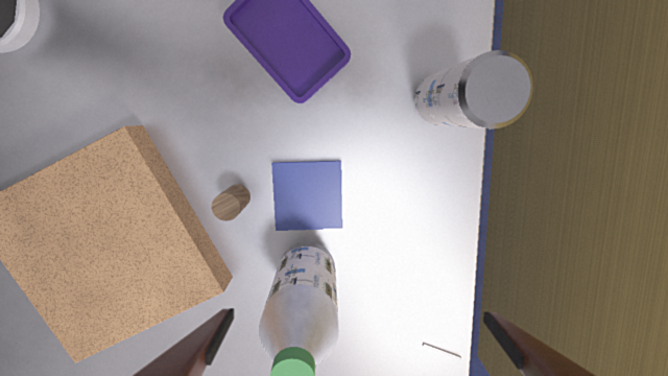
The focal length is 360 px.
need the TCP aimed at the tray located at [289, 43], camera frame up or down? Tell me briefly.
Answer: Nudge it up.
Is the can located at [477, 92] right of the gripper or left of it? Tell me briefly.
Answer: Right!
How far off is the bottle from the hand's fingertips? Tell me briefly.
Answer: Something like 14.7 centimeters.
Hey, is the hand aimed at the cylinder located at [231, 203] to within about 5 centimeters? True or false?
Answer: False.
